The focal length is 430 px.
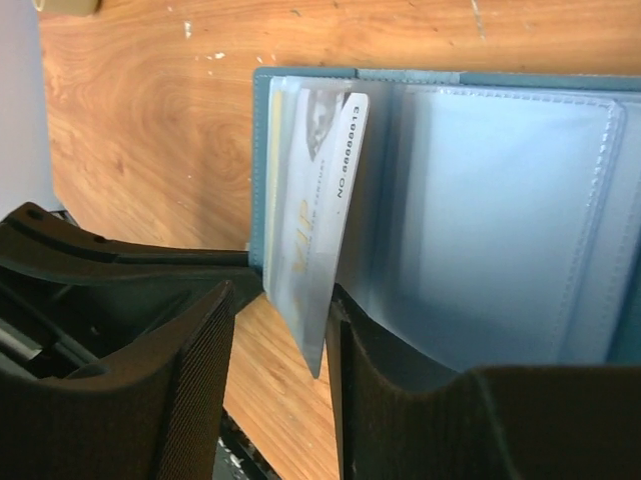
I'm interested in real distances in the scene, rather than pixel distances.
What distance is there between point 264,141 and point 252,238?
0.156 feet

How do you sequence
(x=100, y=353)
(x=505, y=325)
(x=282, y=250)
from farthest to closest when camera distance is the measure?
1. (x=100, y=353)
2. (x=282, y=250)
3. (x=505, y=325)

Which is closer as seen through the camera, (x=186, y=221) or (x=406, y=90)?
(x=406, y=90)

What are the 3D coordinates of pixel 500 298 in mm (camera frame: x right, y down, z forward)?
(46, 15, 113)

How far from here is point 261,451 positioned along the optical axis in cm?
24.5

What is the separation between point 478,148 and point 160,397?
9.3 centimetres

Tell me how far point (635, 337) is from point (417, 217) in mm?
59

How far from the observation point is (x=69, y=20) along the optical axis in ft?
1.446

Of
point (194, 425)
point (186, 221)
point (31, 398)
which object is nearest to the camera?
point (31, 398)

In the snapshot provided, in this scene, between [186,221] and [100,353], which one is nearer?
[100,353]

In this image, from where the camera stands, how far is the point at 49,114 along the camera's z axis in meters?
0.583

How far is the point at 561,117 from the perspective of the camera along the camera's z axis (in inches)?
3.72

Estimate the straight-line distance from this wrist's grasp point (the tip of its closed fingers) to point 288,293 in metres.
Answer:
0.015

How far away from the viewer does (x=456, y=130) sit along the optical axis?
0.115 metres

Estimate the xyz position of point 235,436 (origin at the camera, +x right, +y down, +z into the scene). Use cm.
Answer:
(-5.5, 12.6, 27.3)

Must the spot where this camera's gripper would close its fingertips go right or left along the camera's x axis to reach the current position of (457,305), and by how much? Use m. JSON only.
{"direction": "right", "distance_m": 0.053}

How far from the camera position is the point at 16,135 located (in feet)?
2.000

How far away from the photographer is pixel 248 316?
0.771 ft

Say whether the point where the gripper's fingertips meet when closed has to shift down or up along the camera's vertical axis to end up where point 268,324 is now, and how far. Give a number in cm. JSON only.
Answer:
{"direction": "down", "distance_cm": 2.5}

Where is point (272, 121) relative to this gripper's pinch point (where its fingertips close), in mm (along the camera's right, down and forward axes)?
(-5, -66, 20)

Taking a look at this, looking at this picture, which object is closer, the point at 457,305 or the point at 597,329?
the point at 597,329

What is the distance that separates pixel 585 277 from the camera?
98 millimetres

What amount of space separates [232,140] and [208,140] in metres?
0.028

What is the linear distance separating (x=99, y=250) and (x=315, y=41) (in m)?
0.136

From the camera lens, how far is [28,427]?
0.039 m

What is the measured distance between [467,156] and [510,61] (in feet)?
0.089

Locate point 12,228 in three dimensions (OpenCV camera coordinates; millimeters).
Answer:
(-136, -5, 181)
